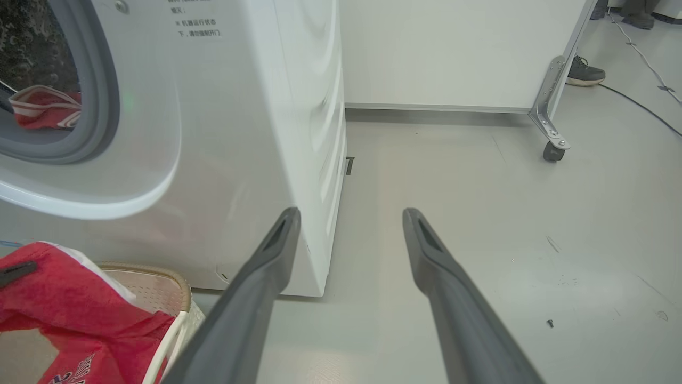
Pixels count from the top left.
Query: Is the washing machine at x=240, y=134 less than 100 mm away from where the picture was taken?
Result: no
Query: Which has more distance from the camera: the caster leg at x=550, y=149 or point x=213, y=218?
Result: It's the caster leg at x=550, y=149.
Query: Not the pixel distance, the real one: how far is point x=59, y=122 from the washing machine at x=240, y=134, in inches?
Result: 11.0 in or so.
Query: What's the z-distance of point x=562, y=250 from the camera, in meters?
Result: 0.532 m, roughly.
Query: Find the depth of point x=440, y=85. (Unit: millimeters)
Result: The camera is 765 mm from point x=440, y=85.
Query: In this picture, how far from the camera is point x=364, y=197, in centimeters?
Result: 67.6 cm, roughly.
